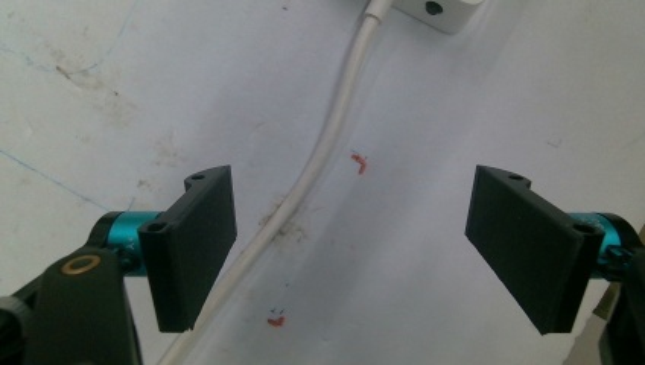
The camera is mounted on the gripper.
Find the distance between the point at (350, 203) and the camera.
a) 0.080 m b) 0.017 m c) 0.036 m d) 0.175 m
d) 0.175 m
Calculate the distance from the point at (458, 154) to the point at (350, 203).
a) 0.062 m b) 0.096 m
a) 0.062 m
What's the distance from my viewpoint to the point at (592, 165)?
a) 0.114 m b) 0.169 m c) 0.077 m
b) 0.169 m
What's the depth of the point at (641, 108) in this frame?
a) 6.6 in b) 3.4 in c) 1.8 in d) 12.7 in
a) 6.6 in
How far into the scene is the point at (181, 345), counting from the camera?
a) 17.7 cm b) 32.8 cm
a) 17.7 cm
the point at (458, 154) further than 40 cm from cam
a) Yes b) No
b) No
